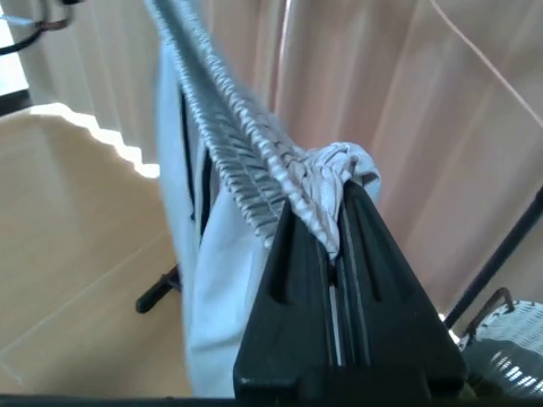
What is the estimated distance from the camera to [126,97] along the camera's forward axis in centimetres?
136.9

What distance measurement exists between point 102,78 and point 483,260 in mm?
1397

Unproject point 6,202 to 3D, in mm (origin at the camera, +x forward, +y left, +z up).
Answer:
(1476, 1009, 2)

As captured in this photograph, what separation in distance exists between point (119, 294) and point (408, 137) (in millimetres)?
1001

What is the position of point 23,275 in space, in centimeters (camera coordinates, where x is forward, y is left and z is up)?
(125.9, 80.8, -23.5)

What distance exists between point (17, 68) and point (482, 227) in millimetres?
2041

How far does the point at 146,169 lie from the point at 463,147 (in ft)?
4.019

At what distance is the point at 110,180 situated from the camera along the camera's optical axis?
5.182 feet

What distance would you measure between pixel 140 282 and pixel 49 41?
954 millimetres

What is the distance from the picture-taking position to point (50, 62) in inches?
58.42

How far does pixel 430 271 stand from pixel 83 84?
4.672 ft

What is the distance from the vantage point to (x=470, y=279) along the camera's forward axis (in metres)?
1.018

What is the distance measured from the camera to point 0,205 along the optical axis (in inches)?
57.68

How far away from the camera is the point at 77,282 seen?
124.8 centimetres

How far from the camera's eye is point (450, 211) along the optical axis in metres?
0.930

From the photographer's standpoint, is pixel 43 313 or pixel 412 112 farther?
pixel 43 313

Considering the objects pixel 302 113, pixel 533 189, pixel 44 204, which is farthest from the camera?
pixel 44 204

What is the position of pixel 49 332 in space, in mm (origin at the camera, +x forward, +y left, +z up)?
(1120, 647, -380)

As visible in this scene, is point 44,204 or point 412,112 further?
point 44,204

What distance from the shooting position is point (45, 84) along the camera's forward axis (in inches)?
63.12

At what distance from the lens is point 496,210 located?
862mm

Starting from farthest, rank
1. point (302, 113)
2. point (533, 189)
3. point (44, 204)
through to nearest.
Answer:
point (44, 204) → point (302, 113) → point (533, 189)
